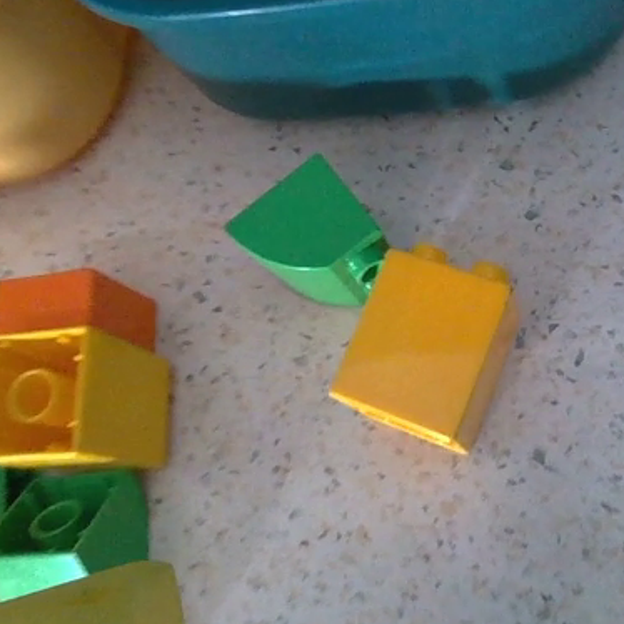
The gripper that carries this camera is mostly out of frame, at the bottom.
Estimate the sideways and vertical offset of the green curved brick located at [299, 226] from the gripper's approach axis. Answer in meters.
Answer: 0.026m to the left, then 0.028m up.
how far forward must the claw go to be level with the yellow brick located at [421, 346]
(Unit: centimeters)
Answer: Roughly 6.7cm.
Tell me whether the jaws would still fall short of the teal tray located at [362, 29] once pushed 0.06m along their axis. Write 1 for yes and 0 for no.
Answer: 1
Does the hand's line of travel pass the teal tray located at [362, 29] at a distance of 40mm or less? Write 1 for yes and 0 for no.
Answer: 0
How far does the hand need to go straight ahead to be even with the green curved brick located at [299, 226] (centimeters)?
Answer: Roughly 9.3cm.
